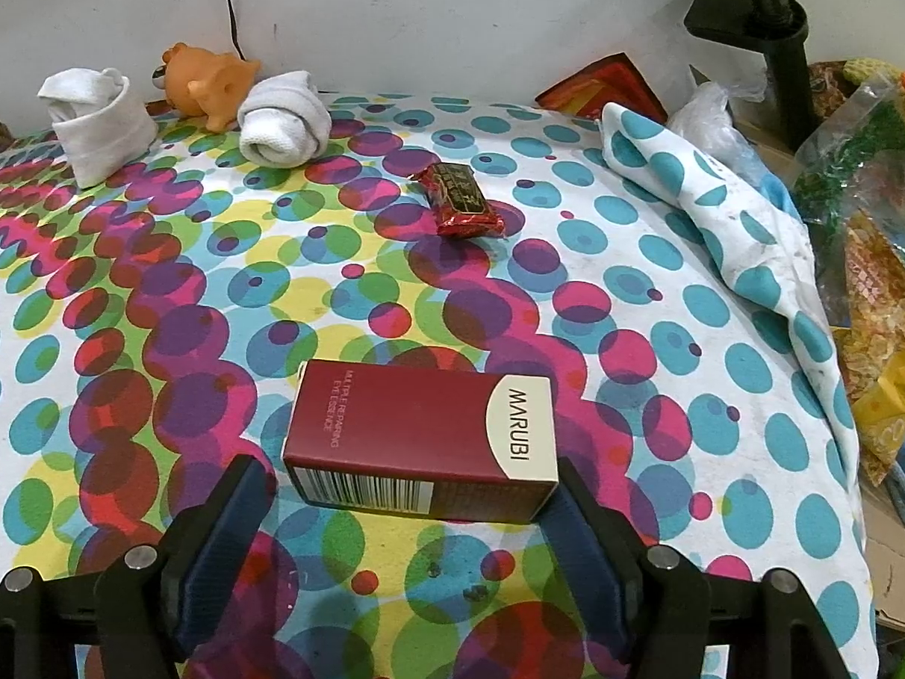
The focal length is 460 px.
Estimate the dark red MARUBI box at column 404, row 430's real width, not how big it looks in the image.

0.037 metres

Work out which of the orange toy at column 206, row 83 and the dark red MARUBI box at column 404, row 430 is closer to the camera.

The dark red MARUBI box

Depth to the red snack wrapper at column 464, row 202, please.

0.170 metres

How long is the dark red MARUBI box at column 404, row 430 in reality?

0.061 metres

